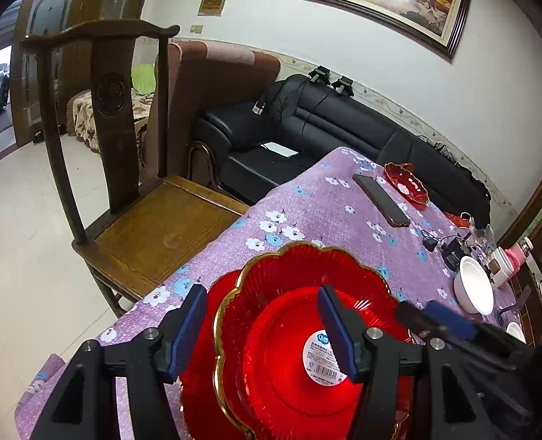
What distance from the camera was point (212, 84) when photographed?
41.10 inches

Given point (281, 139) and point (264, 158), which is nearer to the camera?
point (264, 158)

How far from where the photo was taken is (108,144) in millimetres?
415

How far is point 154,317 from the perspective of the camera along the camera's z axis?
15.0 centimetres

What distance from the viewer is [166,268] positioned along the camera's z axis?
0.480 meters

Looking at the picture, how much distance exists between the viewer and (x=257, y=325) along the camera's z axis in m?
0.133

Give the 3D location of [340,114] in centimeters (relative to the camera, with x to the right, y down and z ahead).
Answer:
(44.7, -68.0, 128.7)

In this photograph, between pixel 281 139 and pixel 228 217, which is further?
pixel 281 139

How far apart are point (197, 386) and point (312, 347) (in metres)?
0.080

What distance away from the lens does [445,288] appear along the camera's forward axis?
1.030 feet

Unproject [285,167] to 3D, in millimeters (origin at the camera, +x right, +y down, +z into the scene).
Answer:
(78, -284, 1195)

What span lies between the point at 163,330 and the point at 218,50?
127.0cm

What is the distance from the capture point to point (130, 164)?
0.506 m

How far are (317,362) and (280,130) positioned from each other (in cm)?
146.9

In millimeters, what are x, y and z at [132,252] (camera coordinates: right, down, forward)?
(-338, 76, 473)

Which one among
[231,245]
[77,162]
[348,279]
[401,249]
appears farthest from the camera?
[77,162]

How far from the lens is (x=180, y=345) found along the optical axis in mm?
72

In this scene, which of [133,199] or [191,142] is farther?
[191,142]

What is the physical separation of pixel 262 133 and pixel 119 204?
3.275ft

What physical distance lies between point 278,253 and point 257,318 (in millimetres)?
46

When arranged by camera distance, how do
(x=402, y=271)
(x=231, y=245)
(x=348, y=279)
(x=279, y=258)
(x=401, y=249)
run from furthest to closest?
(x=401, y=249), (x=402, y=271), (x=231, y=245), (x=348, y=279), (x=279, y=258)

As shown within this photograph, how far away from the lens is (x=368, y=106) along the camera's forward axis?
4.440ft

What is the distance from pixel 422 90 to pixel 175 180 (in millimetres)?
1666
